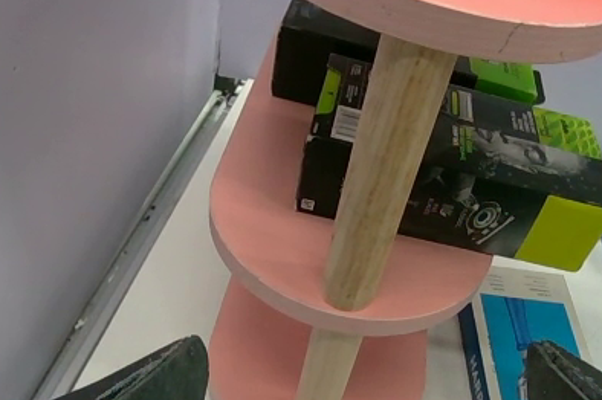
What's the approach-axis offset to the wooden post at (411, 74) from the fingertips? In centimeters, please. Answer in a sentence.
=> Looking down the gripper's axis, the fingertips are behind the wooden post at (411, 74) by 11.5 cm.
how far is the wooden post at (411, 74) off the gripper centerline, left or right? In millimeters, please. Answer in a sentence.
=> The lateral move that lines the hand up with the wooden post at (411, 74) is 11 mm right.
